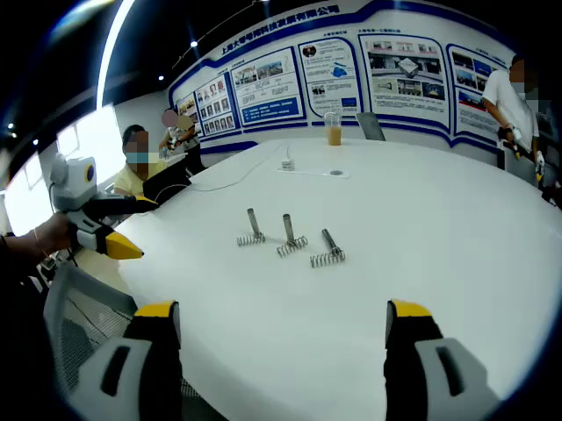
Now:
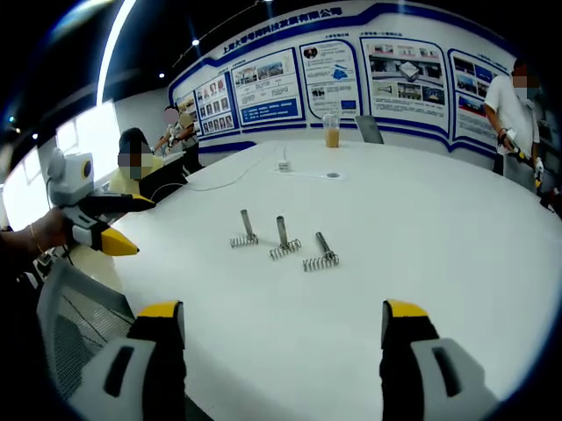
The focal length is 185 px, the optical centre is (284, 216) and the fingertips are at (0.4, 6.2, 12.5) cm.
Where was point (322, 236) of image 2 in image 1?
[328, 233]
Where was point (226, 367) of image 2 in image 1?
[225, 366]
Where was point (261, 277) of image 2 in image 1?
[268, 274]
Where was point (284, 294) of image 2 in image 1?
[292, 290]
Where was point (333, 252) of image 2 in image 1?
[339, 248]
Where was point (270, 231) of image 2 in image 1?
[276, 228]
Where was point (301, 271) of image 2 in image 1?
[308, 267]
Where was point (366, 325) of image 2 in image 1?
[369, 324]
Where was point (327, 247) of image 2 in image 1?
[333, 244]
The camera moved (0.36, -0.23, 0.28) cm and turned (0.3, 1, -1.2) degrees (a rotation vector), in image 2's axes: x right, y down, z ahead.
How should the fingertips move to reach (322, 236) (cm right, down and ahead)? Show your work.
Same point in image 1: (328, 233)
Lens distortion: small
Without the rotation = (328, 233) rotated by (-0.3, -1, 1.2) degrees = (324, 235)
Parallax in x = 324 - 322 = 2 px, too small to triangulate
Depth by eye ≈ 30.6 cm
Right of the camera = (x - centre x) × depth / focal length = (322 - 284) × 30.6 / 185 = 6.3 cm
Down from the camera = (y - centre y) × depth / focal length = (236 - 216) × 30.6 / 185 = 3.3 cm
From the fingertips = (right, down, depth) - fingertips = (6.3, 3.3, 30.6) - (0.4, 6.2, 12.5) = (5.9, -2.9, 18.1) cm
Would closing now pinch that exact spot? no
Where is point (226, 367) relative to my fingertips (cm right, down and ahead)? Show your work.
Same point in image 1: (225, 366)
Lens distortion: too large to triangulate
Depth by eye ≈ 14.5 cm
Right of the camera ≈ -6.4 cm
Down from the camera ≈ 16.7 cm
From the fingertips = (right, down, depth) - fingertips = (-6.4, 16.7, 14.5) - (0.4, 6.2, 12.5) = (-6.8, 10.5, 2.0) cm
Would closing now pinch that exact spot? no
